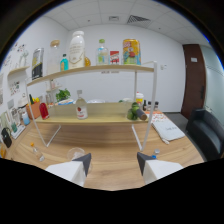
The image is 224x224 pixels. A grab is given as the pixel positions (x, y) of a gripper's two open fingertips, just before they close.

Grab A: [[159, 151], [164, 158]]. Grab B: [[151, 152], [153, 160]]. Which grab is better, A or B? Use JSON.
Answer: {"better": "B", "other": "misses"}

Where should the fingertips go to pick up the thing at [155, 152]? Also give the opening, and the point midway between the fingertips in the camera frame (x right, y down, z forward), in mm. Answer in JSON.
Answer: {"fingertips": [[152, 152], [156, 160]], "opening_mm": 37, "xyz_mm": [139, 144, 235]}

